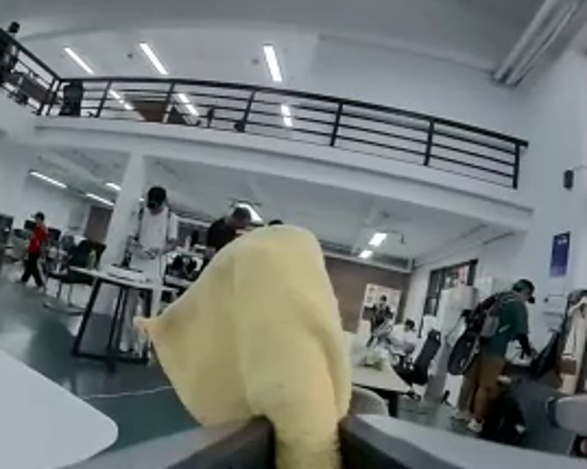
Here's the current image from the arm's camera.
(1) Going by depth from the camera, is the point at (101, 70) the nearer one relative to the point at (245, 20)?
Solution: no
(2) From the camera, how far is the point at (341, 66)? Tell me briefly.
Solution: That's 4.54 m.
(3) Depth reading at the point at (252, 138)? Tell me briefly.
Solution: That's 3.97 m.
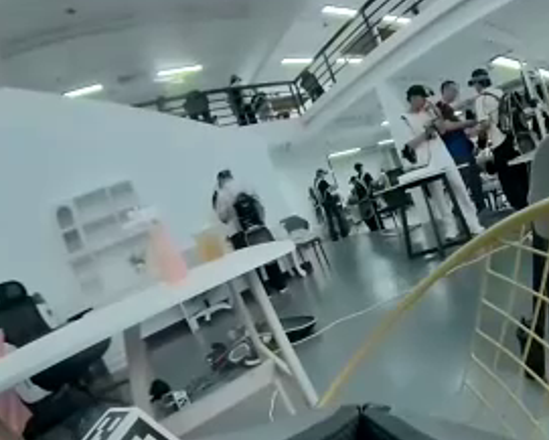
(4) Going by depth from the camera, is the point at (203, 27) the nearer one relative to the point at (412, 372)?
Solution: no
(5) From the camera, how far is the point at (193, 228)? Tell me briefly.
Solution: That's 3.69 m.
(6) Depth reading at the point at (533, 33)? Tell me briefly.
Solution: That's 3.03 m.
